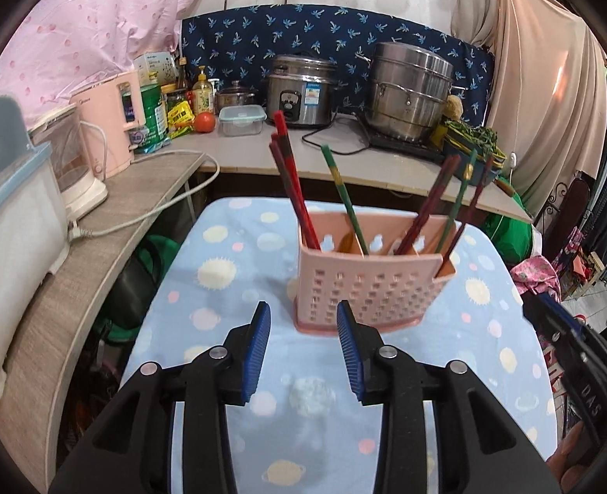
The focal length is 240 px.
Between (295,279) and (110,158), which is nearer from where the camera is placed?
(295,279)

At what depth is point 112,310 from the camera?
1.323ft

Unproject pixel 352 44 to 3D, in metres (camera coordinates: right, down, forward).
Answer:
(0.205, -0.833, 0.711)

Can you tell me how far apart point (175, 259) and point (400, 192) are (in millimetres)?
552

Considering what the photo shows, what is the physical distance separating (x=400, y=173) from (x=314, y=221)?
1.511 ft

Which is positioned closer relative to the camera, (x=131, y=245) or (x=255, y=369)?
(x=255, y=369)

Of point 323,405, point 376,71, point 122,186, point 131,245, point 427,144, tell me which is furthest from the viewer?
point 427,144

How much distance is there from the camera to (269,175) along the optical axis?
558 millimetres

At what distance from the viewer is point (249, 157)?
570 millimetres

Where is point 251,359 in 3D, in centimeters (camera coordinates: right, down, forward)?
(-1.8, 4.0, 7.8)

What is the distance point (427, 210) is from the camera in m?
0.233

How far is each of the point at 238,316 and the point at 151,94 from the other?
2.100 ft

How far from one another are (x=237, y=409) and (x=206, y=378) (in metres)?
0.214

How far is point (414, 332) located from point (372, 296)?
0.402 feet

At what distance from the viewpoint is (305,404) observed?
22.7 centimetres

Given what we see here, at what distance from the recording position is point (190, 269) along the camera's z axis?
1.165 feet

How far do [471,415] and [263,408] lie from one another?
241 millimetres

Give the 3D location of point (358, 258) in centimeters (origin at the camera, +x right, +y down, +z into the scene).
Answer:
(4.6, 1.0, 19.6)

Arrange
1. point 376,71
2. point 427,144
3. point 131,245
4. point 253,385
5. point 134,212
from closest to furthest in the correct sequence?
point 253,385 → point 131,245 → point 134,212 → point 376,71 → point 427,144

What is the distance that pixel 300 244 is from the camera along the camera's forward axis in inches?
7.99

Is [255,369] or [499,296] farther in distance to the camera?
[499,296]

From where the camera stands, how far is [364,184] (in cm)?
54.6

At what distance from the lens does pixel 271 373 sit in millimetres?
252
